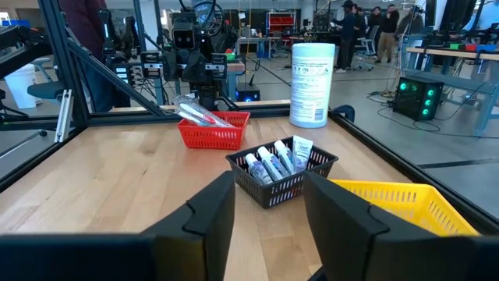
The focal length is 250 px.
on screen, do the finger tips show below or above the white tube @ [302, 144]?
Below

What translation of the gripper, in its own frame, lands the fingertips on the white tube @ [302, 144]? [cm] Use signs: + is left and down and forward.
(-8.4, 11.1, 32.0)

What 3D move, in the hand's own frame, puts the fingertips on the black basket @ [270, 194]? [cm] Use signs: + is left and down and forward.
(-2.1, 14.7, 21.7)

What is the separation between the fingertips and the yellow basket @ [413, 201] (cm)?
31.2

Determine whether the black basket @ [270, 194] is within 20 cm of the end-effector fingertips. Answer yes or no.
No

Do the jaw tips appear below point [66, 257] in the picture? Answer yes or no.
No

